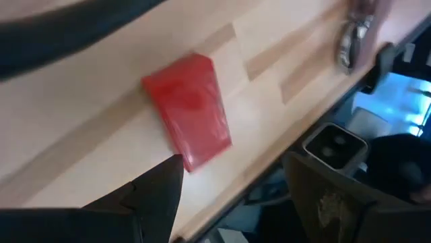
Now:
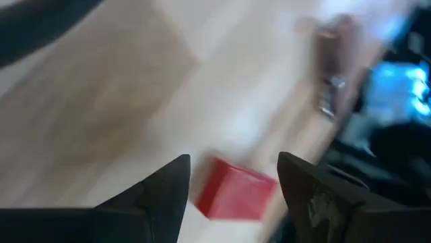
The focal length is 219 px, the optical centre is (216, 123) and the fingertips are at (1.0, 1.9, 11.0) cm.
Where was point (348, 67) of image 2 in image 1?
[381, 7]
